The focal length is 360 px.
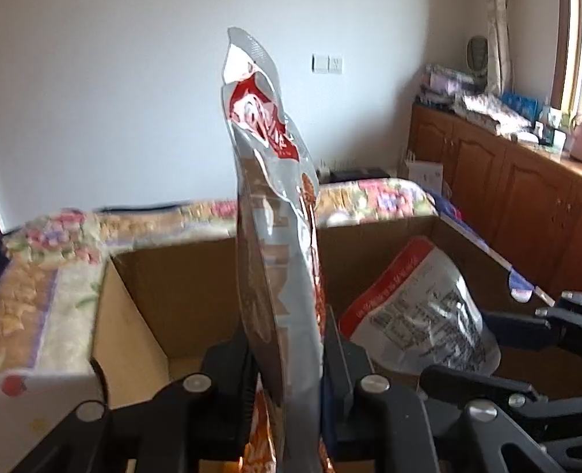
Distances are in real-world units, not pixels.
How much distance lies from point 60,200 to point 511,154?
2303 millimetres

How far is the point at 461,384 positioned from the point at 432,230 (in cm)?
22.9

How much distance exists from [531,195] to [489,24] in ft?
3.24

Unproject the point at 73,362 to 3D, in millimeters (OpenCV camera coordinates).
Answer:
(-394, 233, 529)

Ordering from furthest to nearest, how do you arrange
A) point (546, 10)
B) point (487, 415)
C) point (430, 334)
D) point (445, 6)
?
point (445, 6)
point (546, 10)
point (430, 334)
point (487, 415)

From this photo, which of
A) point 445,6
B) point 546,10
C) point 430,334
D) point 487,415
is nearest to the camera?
point 487,415

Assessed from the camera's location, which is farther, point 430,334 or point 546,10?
point 546,10

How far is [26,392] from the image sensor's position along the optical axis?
24.2 cm

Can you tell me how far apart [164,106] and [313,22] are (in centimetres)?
87.6

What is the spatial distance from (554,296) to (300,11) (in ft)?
5.91

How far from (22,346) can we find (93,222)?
1.733 ft

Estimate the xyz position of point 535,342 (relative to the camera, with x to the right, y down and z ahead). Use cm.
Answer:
(12.8, 5.7, 14.7)

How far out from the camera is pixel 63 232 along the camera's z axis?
88.7cm

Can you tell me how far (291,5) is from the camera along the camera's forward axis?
150.6cm

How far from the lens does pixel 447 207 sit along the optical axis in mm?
1187

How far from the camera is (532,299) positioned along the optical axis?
22.5 centimetres

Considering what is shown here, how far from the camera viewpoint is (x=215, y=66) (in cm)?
157.3

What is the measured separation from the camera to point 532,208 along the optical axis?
4.177 ft

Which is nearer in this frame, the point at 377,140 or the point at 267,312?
the point at 267,312

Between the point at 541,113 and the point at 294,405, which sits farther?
the point at 541,113

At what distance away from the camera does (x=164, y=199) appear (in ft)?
6.10

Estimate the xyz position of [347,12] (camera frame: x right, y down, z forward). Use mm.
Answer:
(305, -1185, 1591)

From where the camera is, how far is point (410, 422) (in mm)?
61
